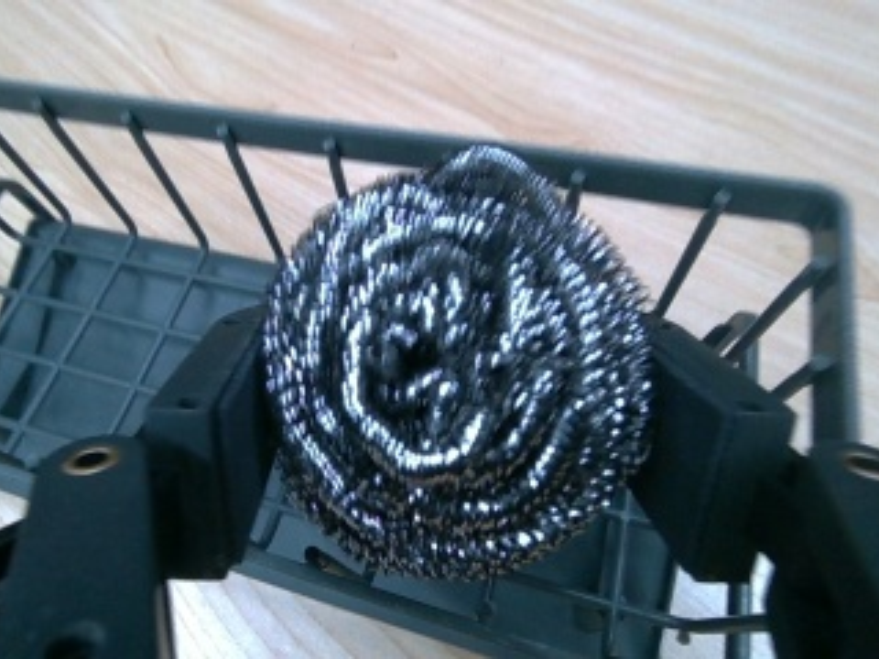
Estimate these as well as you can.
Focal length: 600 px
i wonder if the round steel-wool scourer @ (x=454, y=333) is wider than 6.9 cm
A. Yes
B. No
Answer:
B
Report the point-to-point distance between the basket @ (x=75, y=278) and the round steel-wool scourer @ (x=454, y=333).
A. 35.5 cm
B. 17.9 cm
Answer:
B
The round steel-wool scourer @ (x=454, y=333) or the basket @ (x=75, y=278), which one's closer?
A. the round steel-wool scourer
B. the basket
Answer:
A
